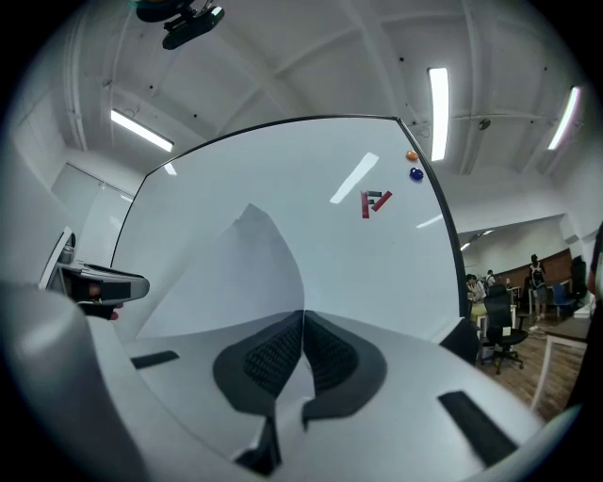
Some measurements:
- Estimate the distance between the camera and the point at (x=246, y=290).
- Approx. 0.194 m.
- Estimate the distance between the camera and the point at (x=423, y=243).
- Approx. 0.191 m.
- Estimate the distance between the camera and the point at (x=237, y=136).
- Approx. 0.389 m.
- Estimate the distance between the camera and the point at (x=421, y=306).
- Approx. 0.161 m.
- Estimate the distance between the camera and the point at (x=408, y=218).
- Approx. 0.209 m.
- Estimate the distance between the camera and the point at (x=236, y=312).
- Approx. 0.184 m.
